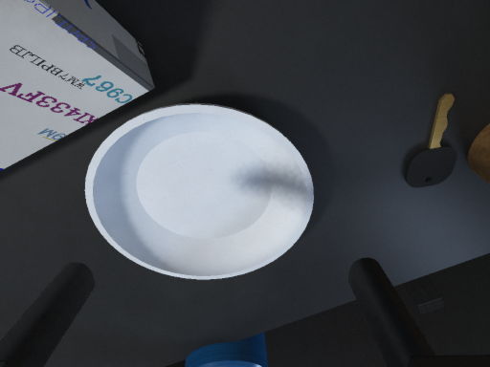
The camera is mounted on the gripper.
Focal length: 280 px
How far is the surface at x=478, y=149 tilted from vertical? 0°.
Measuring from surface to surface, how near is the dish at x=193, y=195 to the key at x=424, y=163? 6 centimeters.
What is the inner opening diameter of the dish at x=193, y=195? 11 centimeters.
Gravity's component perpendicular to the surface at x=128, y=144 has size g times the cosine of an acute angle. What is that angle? 39°.
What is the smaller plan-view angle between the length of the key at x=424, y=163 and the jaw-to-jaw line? 81°.
